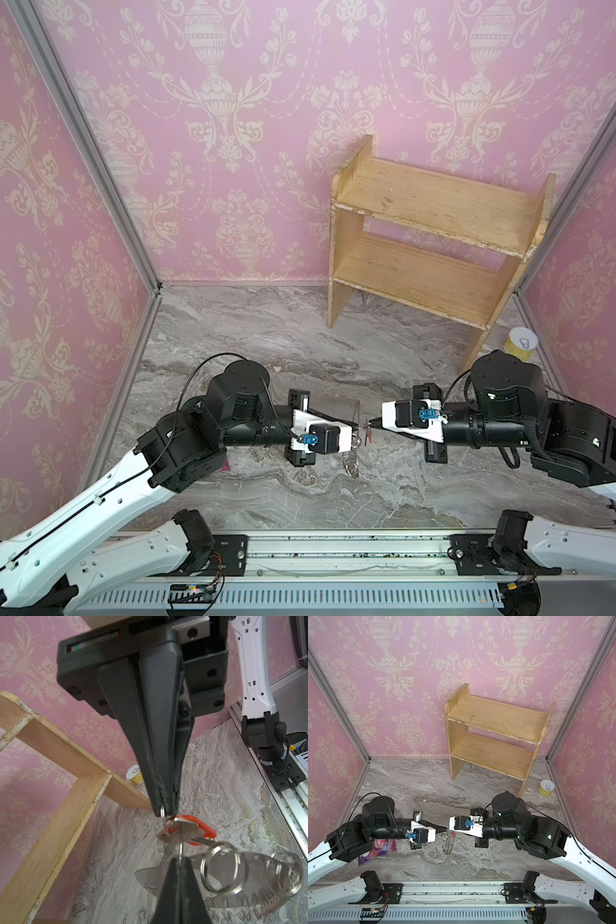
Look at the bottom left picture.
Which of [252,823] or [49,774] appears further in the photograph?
[49,774]

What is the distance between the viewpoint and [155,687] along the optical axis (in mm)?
87

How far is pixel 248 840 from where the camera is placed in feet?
1.20

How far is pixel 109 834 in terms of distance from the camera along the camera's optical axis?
2.369ft

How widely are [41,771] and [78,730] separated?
0.21m

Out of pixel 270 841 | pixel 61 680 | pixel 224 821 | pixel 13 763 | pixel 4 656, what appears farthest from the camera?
pixel 13 763

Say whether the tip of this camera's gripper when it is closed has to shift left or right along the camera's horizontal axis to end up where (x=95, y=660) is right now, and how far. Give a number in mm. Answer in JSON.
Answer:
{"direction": "left", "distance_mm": 44}

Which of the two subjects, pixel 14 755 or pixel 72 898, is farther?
pixel 14 755

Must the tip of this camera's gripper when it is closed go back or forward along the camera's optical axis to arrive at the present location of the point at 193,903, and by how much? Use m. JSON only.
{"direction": "back", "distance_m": 0.031}

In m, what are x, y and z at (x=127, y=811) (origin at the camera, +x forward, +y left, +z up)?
(0.729, 0.099, -0.156)

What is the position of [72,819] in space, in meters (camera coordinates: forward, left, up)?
(0.492, 0.206, -0.119)

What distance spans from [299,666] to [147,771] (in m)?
0.76

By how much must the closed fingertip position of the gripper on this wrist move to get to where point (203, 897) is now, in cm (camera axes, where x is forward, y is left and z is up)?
(27.9, -9.7, -21.3)

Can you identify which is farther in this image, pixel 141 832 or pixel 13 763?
pixel 13 763

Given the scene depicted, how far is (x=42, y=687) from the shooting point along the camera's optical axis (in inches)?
26.93

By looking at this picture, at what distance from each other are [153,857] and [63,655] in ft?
1.69

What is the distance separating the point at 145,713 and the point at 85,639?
0.181 ft

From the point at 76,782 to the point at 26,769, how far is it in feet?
0.82

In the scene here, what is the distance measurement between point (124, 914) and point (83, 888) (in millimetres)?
237

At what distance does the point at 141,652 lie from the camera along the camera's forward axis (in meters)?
0.09

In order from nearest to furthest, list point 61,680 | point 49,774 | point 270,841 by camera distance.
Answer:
point 61,680
point 270,841
point 49,774

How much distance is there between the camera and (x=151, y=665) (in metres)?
0.09

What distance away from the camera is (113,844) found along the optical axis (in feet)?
2.21

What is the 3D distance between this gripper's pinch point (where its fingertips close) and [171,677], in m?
0.09

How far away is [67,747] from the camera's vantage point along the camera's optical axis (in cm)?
46.2

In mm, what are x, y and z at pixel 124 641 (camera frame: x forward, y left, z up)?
(93, 15, 63)

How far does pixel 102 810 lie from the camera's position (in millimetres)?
861
